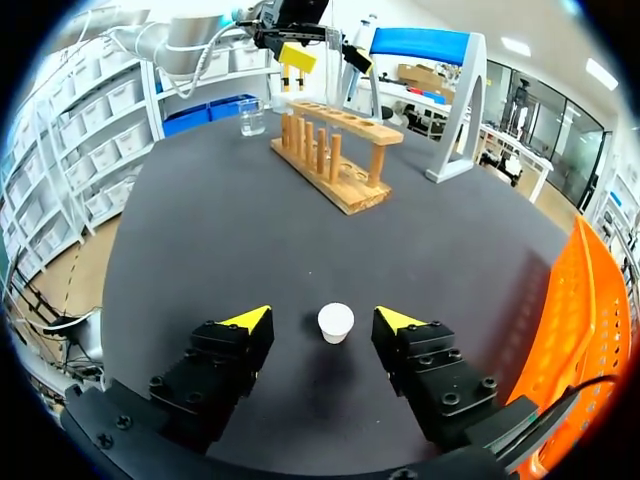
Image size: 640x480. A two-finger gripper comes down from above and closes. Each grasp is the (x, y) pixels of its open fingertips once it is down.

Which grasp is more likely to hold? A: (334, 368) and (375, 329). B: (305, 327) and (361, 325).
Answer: B

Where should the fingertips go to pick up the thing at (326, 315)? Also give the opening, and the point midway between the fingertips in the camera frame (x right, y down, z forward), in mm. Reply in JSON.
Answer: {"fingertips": [[302, 324], [365, 334]], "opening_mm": 43, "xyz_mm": [6, 65, 132]}

